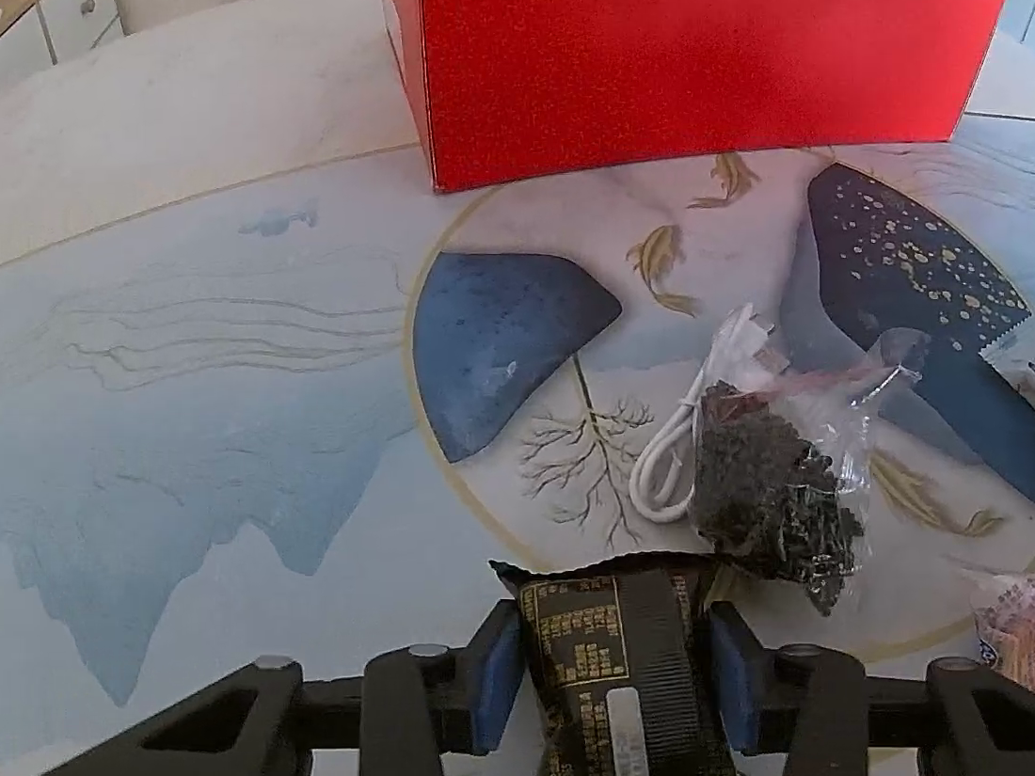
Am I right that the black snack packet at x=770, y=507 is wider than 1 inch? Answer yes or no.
yes
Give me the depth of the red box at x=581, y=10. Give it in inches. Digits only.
8.5
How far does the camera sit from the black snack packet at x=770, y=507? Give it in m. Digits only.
0.158
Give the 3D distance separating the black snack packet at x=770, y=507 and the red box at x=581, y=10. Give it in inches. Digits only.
7.3
